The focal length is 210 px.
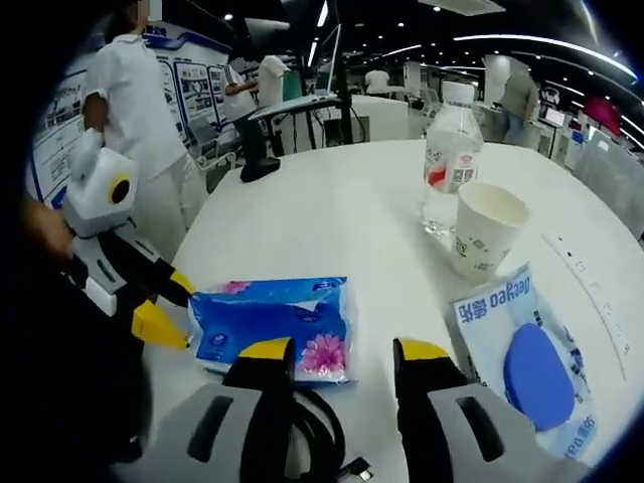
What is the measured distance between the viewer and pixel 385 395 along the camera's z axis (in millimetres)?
135

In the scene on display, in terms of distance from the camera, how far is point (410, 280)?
218 mm

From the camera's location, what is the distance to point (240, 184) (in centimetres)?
45.2

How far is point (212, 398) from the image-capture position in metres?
0.047

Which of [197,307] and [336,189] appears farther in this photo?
[336,189]

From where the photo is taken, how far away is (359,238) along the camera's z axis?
274 mm

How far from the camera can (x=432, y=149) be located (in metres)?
0.201

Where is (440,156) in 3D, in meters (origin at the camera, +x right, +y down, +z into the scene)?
(0.110, -0.094, 0.194)

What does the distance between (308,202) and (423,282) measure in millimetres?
227

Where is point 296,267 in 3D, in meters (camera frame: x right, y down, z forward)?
(-0.048, 0.026, 0.247)

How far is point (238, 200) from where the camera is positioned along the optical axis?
0.390m

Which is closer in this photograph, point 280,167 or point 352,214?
point 352,214

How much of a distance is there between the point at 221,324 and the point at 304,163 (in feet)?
1.432

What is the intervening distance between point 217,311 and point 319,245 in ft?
0.500

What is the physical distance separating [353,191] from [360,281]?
0.195 metres

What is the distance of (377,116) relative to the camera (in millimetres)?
1631

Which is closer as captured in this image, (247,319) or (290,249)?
(247,319)

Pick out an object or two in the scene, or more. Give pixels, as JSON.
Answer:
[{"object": "black cable", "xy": [320, 427]}]
